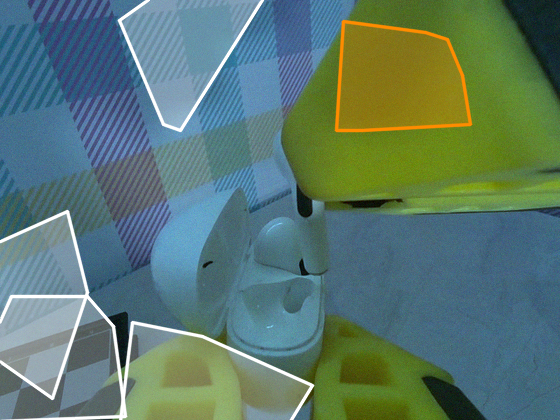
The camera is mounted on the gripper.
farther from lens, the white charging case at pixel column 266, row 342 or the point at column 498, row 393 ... the point at column 498, row 393
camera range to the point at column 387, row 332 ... 388mm
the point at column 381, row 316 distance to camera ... 410mm
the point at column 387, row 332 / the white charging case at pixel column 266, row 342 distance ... 367mm
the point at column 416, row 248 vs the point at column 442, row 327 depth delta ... 126mm
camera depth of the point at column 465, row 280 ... 447mm
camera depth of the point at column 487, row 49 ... 36mm
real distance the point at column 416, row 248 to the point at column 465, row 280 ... 84mm
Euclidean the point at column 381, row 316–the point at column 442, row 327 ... 67mm
